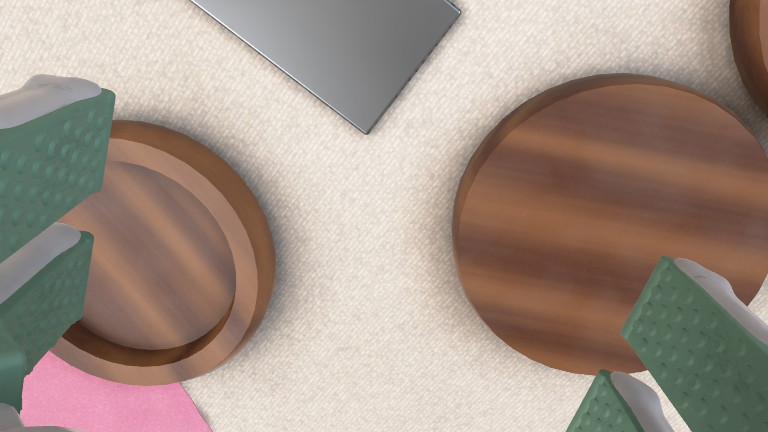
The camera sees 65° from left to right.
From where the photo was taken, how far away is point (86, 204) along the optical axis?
0.381 meters

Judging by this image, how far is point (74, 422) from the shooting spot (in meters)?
0.456

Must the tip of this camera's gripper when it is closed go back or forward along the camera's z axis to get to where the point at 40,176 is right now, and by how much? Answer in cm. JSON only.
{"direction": "back", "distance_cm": 3.8}

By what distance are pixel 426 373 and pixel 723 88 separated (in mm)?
257

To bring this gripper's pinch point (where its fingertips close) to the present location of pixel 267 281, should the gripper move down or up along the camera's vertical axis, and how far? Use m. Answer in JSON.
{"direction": "down", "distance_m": 0.027}

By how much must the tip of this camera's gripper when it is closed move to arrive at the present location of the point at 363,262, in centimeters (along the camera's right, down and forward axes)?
(-1.0, 1.6, 26.8)

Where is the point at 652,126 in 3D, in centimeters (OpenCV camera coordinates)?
(14.6, -4.9, 32.9)

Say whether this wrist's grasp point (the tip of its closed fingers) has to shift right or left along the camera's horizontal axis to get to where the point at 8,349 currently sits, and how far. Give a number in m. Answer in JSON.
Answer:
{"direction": "left", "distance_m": 0.026}

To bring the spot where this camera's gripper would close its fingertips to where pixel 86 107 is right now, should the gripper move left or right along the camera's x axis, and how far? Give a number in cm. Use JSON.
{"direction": "left", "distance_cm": 4.6}

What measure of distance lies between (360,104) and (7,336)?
31.8cm

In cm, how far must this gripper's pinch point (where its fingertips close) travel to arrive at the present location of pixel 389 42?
24.3

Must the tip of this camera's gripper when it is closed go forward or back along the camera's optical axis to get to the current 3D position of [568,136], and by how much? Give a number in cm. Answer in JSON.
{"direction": "forward", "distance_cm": 20.5}

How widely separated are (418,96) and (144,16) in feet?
0.546

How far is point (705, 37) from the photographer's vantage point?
0.336 metres

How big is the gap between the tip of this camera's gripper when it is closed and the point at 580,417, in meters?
0.059

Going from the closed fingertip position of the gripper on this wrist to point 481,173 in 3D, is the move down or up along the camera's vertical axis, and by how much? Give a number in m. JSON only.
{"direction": "up", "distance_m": 0.039}

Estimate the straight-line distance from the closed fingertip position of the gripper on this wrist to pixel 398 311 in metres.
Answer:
0.283

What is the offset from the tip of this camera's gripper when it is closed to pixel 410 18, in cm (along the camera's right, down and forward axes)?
(1.8, -12.5, 21.0)

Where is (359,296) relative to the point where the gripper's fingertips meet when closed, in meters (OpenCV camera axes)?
(-0.013, 0.039, 0.276)

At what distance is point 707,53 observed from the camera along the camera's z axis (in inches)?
13.33
